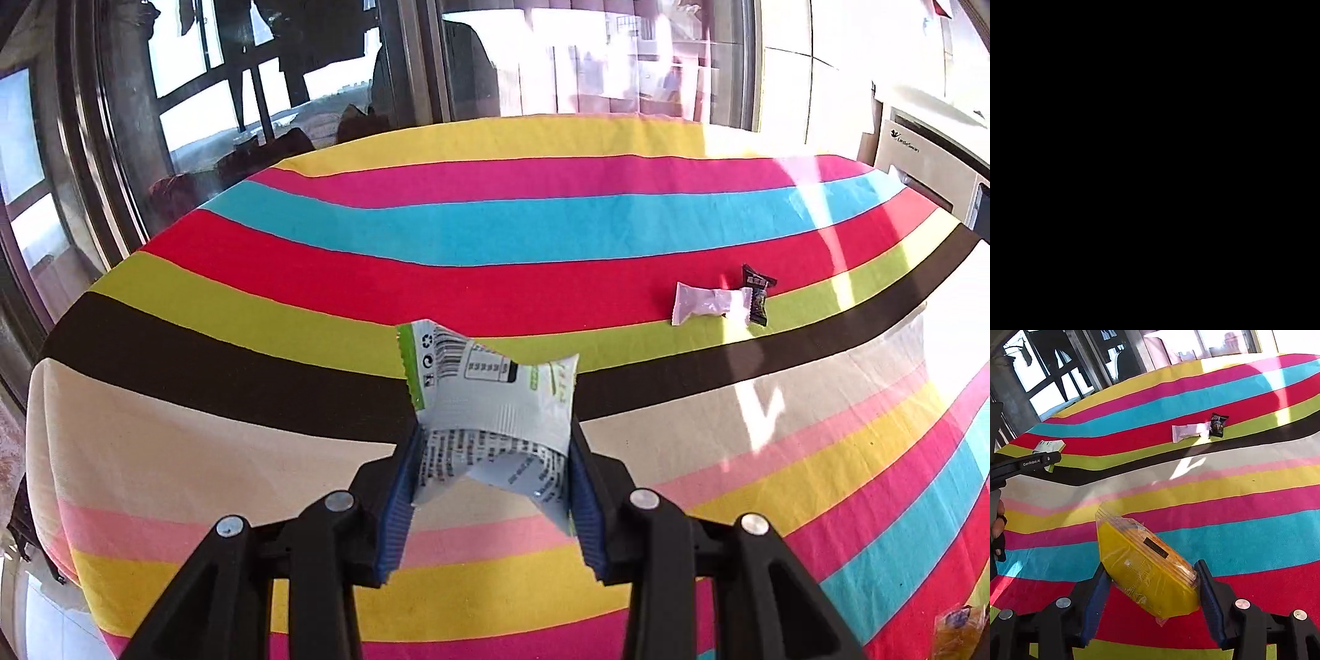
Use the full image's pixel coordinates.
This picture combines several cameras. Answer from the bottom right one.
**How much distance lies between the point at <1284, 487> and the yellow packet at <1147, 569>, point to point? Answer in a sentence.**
The real-world distance between the point at <1284, 487> and the yellow packet at <1147, 569> is approximately 8.6 in.

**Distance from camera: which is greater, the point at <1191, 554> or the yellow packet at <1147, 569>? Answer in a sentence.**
Between the point at <1191, 554> and the yellow packet at <1147, 569>, the more distant from the lens is the point at <1191, 554>.

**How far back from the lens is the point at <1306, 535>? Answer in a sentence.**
The distance from the camera to the point at <1306, 535> is 6.3 in.

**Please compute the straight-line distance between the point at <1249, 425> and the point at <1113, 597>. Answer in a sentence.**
The distance of the point at <1249, 425> from the point at <1113, 597> is about 15.3 in.

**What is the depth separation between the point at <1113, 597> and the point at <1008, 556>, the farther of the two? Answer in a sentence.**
The camera's distance to the point at <1008, 556> is greater than its distance to the point at <1113, 597> by 5.5 in.

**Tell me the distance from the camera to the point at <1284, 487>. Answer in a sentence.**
The camera sees the point at <1284, 487> at a depth of 8.8 in.

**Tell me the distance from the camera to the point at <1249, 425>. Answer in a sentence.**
In camera coordinates, the point at <1249, 425> has a depth of 14.4 in.

